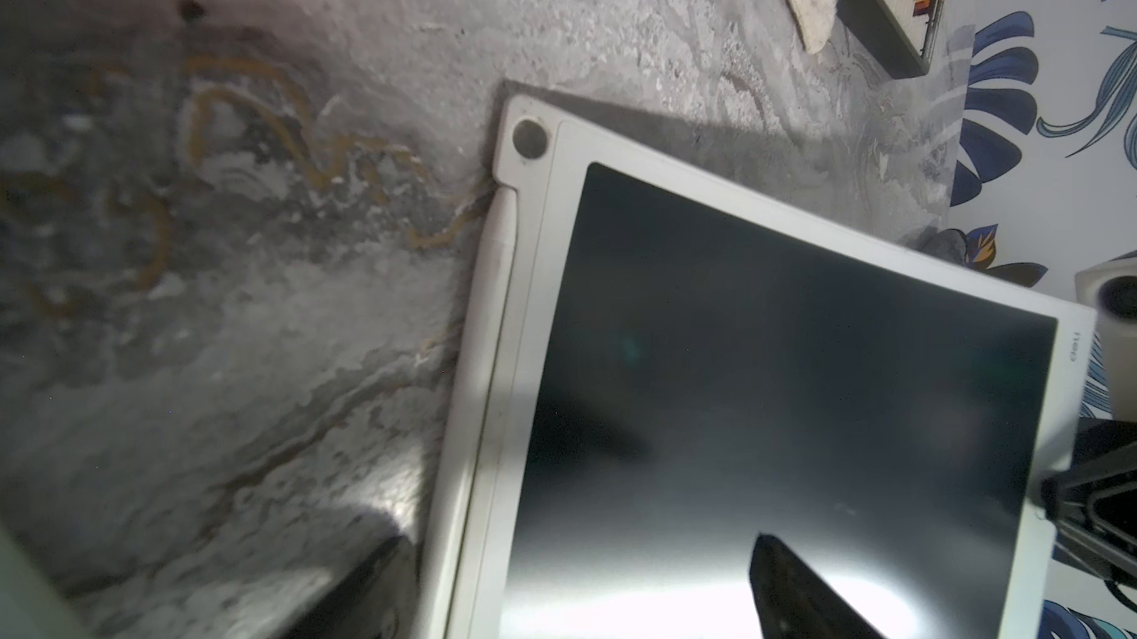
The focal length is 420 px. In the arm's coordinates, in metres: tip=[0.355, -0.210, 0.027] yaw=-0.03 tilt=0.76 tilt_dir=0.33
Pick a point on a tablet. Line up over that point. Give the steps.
Tablet: at (730, 371)
Where the gripper would land: (564, 548)
Offset right in the image ≈ 0.056 m
Offset up in the image ≈ 0.031 m
Image right, in the arm's axes = (cos(yaw), sin(yaw)) = (cos(-0.03), sin(-0.03)) = (1.000, -0.030)
Image up, in the arm's axes = (-sin(yaw), cos(yaw)) = (0.030, 1.000)
Move = offset right * image right + offset up * image up = 0.056 * (1.000, -0.030) + 0.031 * (0.030, 1.000) = (0.057, 0.029) m
New position = tip + move = (0.355, -0.210) + (0.057, 0.029) = (0.412, -0.181) m
Distance to move = sqrt(0.057^2 + 0.029^2) = 0.064 m
Already lined up (within 0.02 m)? 0.064 >= 0.02, so no
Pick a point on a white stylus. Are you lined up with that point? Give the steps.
White stylus: at (496, 248)
Where the gripper would land: (564, 548)
Offset right in the image ≈ -0.007 m
Offset up in the image ≈ 0.066 m
Image right, in the arm's axes = (cos(yaw), sin(yaw)) = (cos(-0.03), sin(-0.03)) = (1.000, -0.030)
Image up, in the arm's axes = (-sin(yaw), cos(yaw)) = (0.030, 1.000)
Move = offset right * image right + offset up * image up = -0.007 * (1.000, -0.030) + 0.066 * (0.030, 1.000) = (-0.005, 0.066) m
New position = tip + move = (0.355, -0.210) + (-0.005, 0.066) = (0.350, -0.144) m
Distance to move = sqrt((-0.005)^2 + 0.066^2) = 0.066 m
Lined up (within 0.02 m)? 0.066 >= 0.02, so no
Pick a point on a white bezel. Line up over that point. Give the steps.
White bezel: at (546, 181)
Where the gripper would land: (564, 548)
Offset right in the image ≈ 0.007 m (measured parallel to the ground, though from here the point appears left of the landing spot)
Offset up in the image ≈ 0.079 m
Image right, in the arm's axes = (cos(yaw), sin(yaw)) = (cos(-0.03), sin(-0.03)) = (1.000, -0.030)
Image up, in the arm's axes = (-sin(yaw), cos(yaw)) = (0.030, 1.000)
Move = offset right * image right + offset up * image up = 0.007 * (1.000, -0.030) + 0.079 * (0.030, 1.000) = (0.009, 0.079) m
New position = tip + move = (0.355, -0.210) + (0.009, 0.079) = (0.364, -0.131) m
Distance to move = sqrt(0.009^2 + 0.079^2) = 0.080 m
Already lined up (within 0.02 m)? 0.080 >= 0.02, so no
